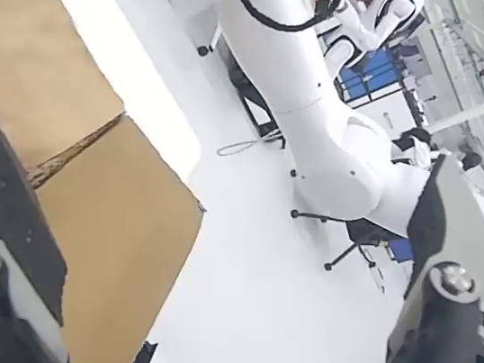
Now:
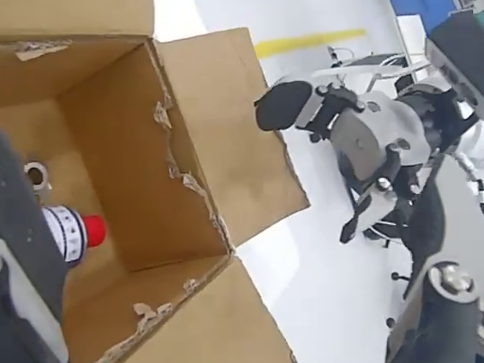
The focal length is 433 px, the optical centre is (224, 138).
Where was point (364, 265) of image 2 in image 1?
[263, 167]
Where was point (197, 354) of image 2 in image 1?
[95, 204]
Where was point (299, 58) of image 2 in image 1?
out of view
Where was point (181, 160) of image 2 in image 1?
[47, 22]
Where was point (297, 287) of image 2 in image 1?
[204, 195]
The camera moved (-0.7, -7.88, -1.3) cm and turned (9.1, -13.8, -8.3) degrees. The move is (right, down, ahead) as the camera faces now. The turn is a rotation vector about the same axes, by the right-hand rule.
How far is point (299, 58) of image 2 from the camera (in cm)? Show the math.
In image 1: out of view, so can't triangulate
Depth by eye ~ 295.4 cm
